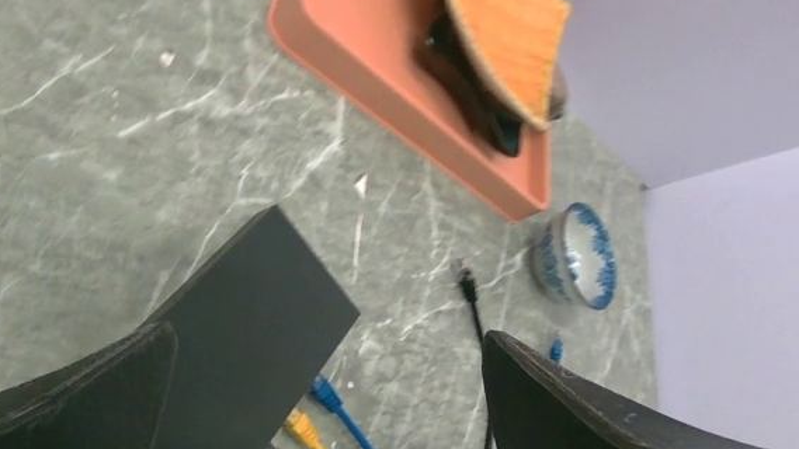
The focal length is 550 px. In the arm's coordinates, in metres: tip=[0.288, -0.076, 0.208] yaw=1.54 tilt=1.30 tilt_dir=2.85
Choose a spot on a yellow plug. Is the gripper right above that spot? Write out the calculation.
Yellow plug: at (301, 427)
Going straight down, the gripper lands at: (86, 388)
Error right in the picture ≈ 0.130 m
Error up in the picture ≈ -0.015 m
Picture right, in the arm's axes = (cos(yaw), sin(yaw)) = (cos(1.54), sin(1.54)) = (0.031, 1.000)
Picture up, in the arm's axes = (-sin(yaw), cos(yaw)) = (-1.000, 0.031)
Move = error right × picture right + error up × picture up = 0.130 × (0.031, 1.000) + (-0.015) × (-1.000, 0.031) = (0.019, 0.130) m
New position = tip + move = (0.288, -0.076) + (0.019, 0.130) = (0.307, 0.054) m
Distance to move = √(0.019² + 0.130²) = 0.131 m
Lined up (within 0.02 m)? 0.131 ≥ 0.02, so no
